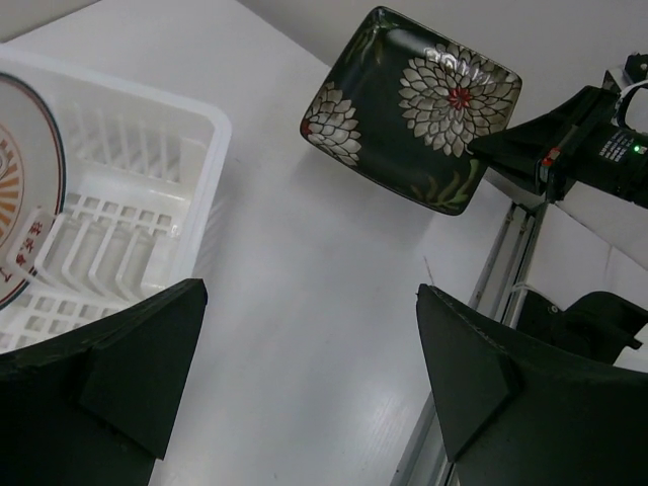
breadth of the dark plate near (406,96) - 16.8 centimeters
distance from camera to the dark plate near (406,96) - 43.8 centimeters
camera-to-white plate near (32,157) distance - 36.7 centimeters
